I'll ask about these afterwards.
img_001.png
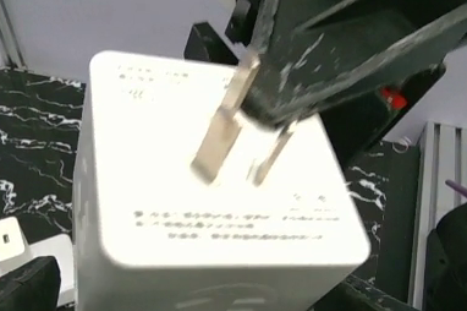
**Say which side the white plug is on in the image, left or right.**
left

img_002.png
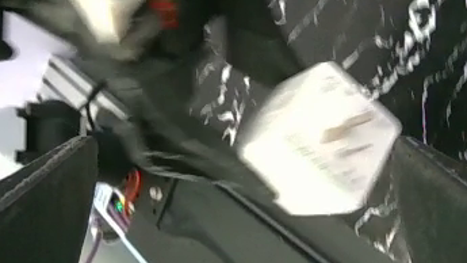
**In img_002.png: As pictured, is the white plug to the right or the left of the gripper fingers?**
right

